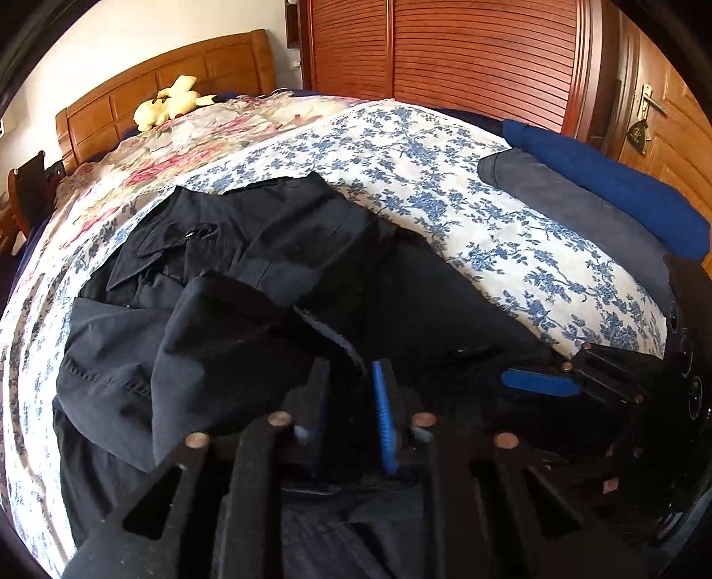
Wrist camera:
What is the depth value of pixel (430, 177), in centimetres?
41.6 centimetres
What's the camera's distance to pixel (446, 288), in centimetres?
24.0 centimetres
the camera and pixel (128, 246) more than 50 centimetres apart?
nope
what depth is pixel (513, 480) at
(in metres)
0.050 metres
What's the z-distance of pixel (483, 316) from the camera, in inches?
8.4 inches
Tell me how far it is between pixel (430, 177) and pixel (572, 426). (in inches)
16.1 inches
